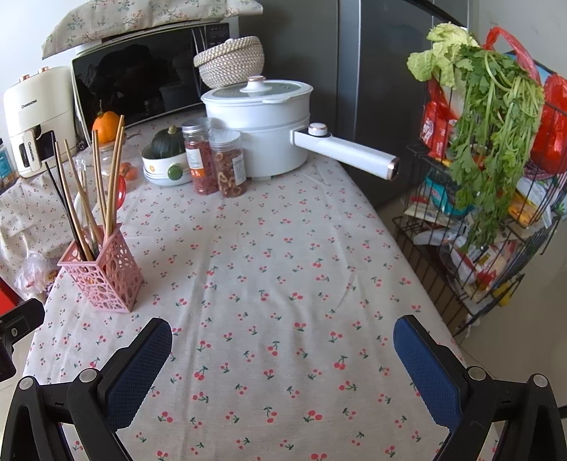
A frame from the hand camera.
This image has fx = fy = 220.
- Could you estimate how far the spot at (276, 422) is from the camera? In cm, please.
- 20.5 cm
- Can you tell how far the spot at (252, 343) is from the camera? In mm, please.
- 277 mm
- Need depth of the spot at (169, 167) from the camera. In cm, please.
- 46.1 cm
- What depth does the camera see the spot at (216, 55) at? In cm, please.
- 45.7 cm
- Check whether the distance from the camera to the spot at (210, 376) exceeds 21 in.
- No
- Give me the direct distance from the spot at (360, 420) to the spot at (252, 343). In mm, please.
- 145 mm
